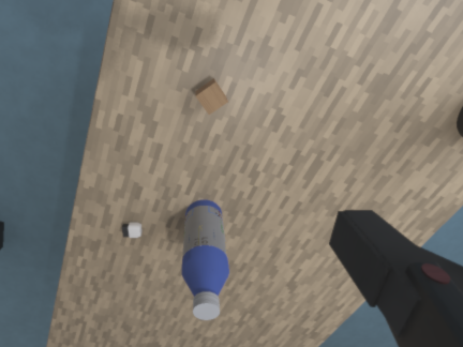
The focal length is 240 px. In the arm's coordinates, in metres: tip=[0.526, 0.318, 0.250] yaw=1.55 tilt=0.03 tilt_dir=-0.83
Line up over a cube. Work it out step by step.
Cube: at (211, 96)
Going straight down, the gripper lands at: (190, 80)
Gap right in the image ≈ 0.027 m
Gap up in the image ≈ -0.014 m
Image right, in the arm's axes = (cos(yaw), sin(yaw)) = (cos(1.55), sin(1.55)) = (0.021, 1.000)
Image up, in the arm's axes = (-sin(yaw), cos(yaw)) = (-1.000, 0.021)
Move = gap right · image right + gap up · image up = 0.027 · (0.021, 1.000) + (-0.014) · (-1.000, 0.021) = (0.015, 0.027) m
Target = tip + move = (0.526, 0.318) + (0.015, 0.027) = (0.541, 0.345) m
Length of the move = √(0.015² + 0.027²) = 0.031 m
Lined up before moving (within 0.02 m)? 0.031 ≥ 0.02, so no
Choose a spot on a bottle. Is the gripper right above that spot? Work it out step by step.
Bottle: at (205, 257)
Going straight down, the gripper lands at: (190, 80)
Gap right in the image ≈ 0.019 m
Gap up in the image ≈ -0.194 m
Image right, in the arm's axes = (cos(yaw), sin(yaw)) = (cos(1.55), sin(1.55)) = (0.021, 1.000)
Image up, in the arm's axes = (-sin(yaw), cos(yaw)) = (-1.000, 0.021)
Move = gap right · image right + gap up · image up = 0.019 · (0.021, 1.000) + (-0.194) · (-1.000, 0.021) = (0.194, 0.015) m
Target = tip + move = (0.526, 0.318) + (0.194, 0.015) = (0.720, 0.333) m
Length of the move = √(0.194² + 0.015²) = 0.195 m
Lined up (within 0.02 m)? 0.195 ≥ 0.02, so no
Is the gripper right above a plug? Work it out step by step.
Plug: at (132, 229)
Going straight down, the gripper lands at: (190, 80)
Gap right in the image ≈ -0.101 m
Gap up in the image ≈ -0.243 m
Image right, in the arm's axes = (cos(yaw), sin(yaw)) = (cos(1.55), sin(1.55)) = (0.021, 1.000)
Image up, in the arm's axes = (-sin(yaw), cos(yaw)) = (-1.000, 0.021)
Move = gap right · image right + gap up · image up = -0.101 · (0.021, 1.000) + (-0.243) · (-1.000, 0.021) = (0.241, -0.106) m
Target = tip + move = (0.526, 0.318) + (0.241, -0.106) = (0.767, 0.212) m
Length of the move = √(0.241² + (-0.106)²) = 0.263 m
Lined up (within 0.02 m)? 0.263 ≥ 0.02, so no
